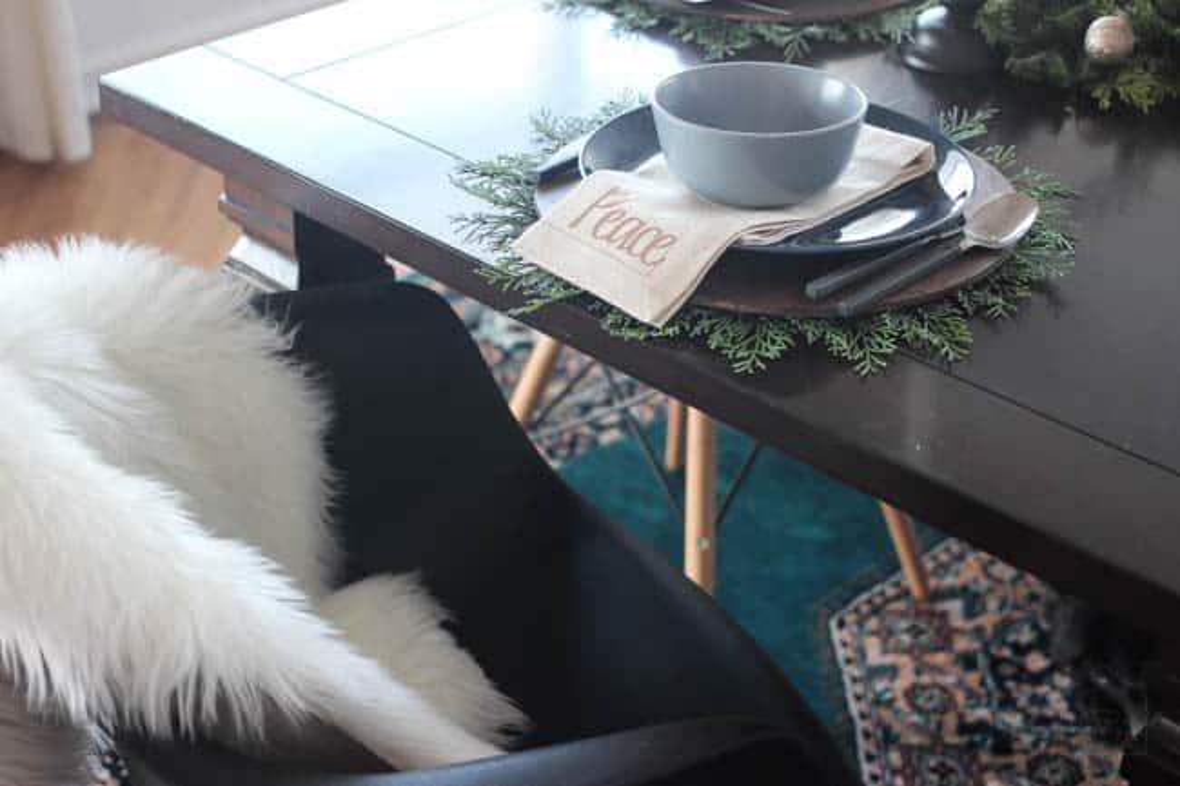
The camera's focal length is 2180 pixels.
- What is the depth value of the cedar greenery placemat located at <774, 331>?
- It's about 147 centimeters away.
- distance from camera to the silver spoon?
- 153 centimeters or so.
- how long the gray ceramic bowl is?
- Around 14 centimeters long.
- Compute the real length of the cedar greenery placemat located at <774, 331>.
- It measures roughly 41 centimeters.
